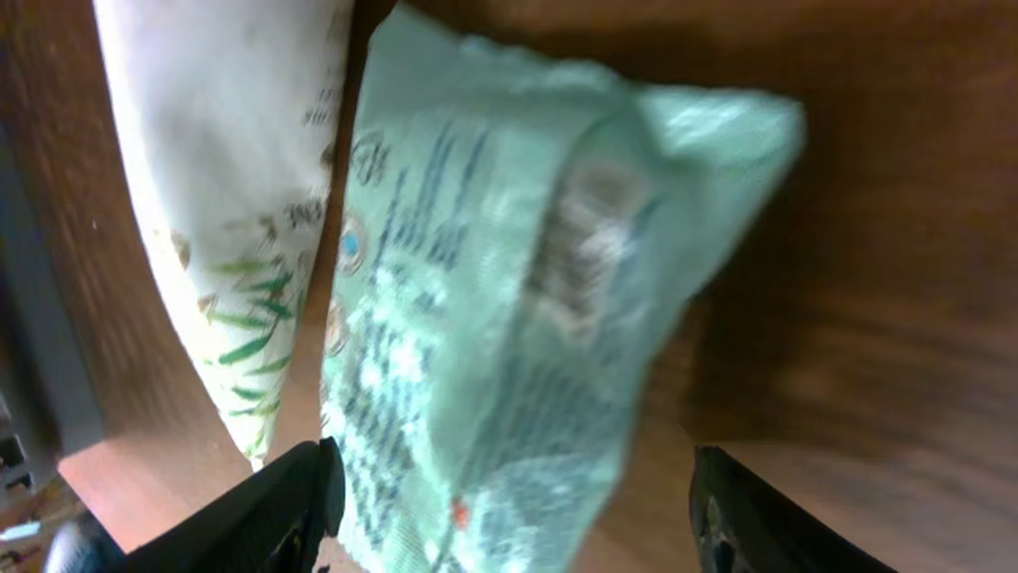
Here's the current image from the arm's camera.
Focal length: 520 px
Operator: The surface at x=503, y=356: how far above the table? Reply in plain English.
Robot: Relative to the table, the height of the surface at x=503, y=356 is 30 mm.
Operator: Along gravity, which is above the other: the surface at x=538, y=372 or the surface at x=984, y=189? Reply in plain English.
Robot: The one that's higher is the surface at x=538, y=372.
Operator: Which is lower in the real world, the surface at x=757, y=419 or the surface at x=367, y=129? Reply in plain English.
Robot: Of the surface at x=757, y=419 and the surface at x=367, y=129, the surface at x=757, y=419 is lower.
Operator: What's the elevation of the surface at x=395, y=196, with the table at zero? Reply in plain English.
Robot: Relative to the table, the height of the surface at x=395, y=196 is 27 mm.
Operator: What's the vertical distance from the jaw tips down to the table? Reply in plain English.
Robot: The fingertips are 32 mm off the table.
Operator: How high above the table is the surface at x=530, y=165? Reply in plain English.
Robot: Relative to the table, the height of the surface at x=530, y=165 is 24 mm.
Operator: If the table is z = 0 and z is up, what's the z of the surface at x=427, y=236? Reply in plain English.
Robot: Relative to the table, the height of the surface at x=427, y=236 is 28 mm.
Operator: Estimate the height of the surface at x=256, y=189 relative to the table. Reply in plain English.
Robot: Measured up from the table, the surface at x=256, y=189 is at 28 mm.
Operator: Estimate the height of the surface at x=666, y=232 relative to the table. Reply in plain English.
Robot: Measured up from the table, the surface at x=666, y=232 is at 23 mm.
